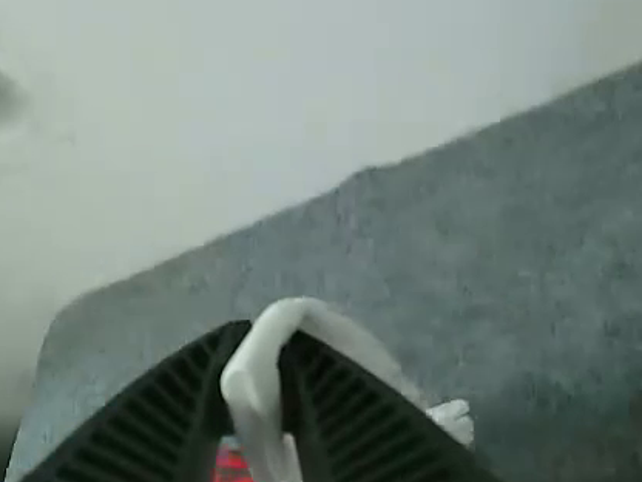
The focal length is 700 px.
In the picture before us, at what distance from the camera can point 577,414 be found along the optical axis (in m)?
0.407

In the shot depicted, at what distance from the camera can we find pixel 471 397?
0.445 meters

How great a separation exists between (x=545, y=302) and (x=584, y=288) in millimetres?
25

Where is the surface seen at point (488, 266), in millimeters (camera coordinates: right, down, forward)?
(119, 18, 502)

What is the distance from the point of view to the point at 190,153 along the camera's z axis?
581mm

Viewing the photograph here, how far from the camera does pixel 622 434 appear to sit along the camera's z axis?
388 millimetres

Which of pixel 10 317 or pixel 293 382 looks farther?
pixel 10 317

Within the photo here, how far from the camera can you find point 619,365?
413 millimetres

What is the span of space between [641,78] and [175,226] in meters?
0.408

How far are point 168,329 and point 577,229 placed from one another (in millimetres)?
357

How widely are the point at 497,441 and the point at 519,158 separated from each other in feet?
0.756

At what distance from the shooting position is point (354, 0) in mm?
490

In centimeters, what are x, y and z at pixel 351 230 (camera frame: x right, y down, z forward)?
(2.6, -0.9, 59.3)

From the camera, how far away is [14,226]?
63.0 cm

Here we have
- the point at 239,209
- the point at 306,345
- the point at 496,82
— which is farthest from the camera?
the point at 239,209

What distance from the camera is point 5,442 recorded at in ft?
2.953

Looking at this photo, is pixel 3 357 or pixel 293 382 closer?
pixel 293 382

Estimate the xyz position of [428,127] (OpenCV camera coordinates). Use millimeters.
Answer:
(88, -93, 574)

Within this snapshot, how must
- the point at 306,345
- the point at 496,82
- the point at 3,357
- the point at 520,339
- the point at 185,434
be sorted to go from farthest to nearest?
the point at 3,357
the point at 496,82
the point at 520,339
the point at 306,345
the point at 185,434

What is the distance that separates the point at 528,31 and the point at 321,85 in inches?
6.20

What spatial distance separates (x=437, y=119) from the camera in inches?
22.40

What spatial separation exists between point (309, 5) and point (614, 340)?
29.8 cm

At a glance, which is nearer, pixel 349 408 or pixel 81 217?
pixel 349 408
